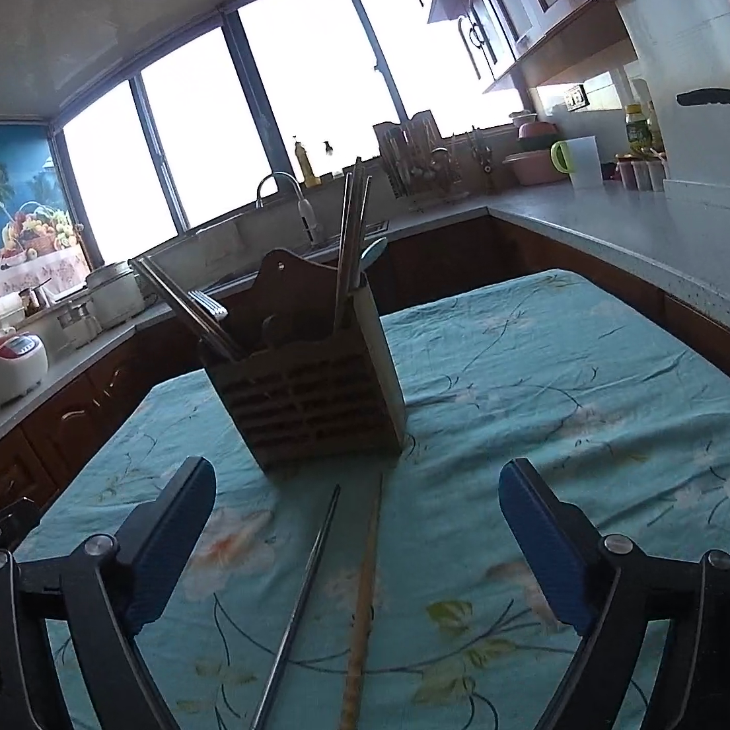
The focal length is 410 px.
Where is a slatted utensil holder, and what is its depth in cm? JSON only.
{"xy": [329, 396], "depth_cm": 32.4}
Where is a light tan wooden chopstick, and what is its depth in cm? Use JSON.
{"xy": [365, 586], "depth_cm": 21.6}
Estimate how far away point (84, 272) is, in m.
2.037
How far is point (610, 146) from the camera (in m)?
1.097
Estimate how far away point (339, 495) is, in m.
0.305
